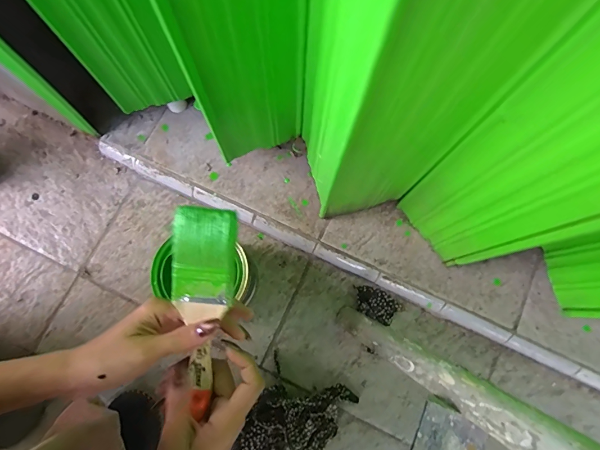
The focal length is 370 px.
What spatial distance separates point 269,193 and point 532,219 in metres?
0.335

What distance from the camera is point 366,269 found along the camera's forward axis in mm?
533

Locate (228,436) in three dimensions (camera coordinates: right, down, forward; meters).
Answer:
(-0.057, 0.166, 0.291)

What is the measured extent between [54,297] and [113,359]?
32.5 centimetres

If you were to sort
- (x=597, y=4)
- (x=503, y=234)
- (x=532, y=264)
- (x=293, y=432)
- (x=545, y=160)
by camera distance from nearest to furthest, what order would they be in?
(x=597, y=4)
(x=545, y=160)
(x=503, y=234)
(x=293, y=432)
(x=532, y=264)

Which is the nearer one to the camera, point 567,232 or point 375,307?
point 567,232

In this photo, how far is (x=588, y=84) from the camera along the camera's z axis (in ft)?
0.692

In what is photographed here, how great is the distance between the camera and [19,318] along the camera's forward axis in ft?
1.713

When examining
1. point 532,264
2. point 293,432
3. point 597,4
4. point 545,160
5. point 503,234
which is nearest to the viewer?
point 597,4

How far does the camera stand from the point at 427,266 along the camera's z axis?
0.526 metres

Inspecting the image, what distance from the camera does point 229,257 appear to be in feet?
0.963

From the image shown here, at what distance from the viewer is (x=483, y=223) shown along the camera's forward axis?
38.3 centimetres

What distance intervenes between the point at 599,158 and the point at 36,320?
2.148 feet

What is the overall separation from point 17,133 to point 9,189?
0.092 metres

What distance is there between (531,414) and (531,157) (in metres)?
0.179

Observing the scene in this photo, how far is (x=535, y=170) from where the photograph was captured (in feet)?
0.925

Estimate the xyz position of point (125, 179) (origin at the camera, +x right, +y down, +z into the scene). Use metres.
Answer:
(-0.270, -0.070, 0.573)

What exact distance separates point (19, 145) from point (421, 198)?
1.977ft

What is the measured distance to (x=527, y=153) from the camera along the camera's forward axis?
0.279 meters

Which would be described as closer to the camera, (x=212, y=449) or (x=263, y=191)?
(x=212, y=449)

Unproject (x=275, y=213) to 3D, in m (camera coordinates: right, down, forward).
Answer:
(-0.036, -0.017, 0.538)

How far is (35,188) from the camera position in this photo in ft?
1.837

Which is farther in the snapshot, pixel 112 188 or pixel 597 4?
pixel 112 188
